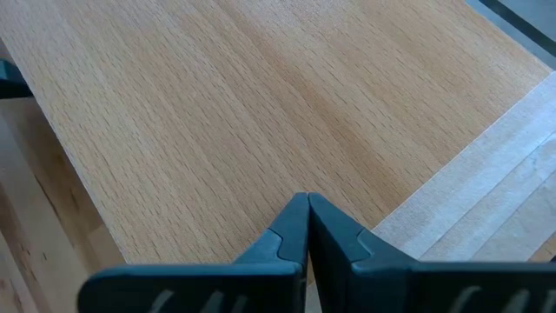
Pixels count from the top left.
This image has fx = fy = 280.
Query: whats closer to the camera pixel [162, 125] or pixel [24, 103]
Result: Going with pixel [162, 125].
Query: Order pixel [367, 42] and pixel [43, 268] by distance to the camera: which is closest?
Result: Pixel [367, 42] is nearer the lens.
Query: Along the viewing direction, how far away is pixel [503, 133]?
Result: I'd say 13.3 centimeters.
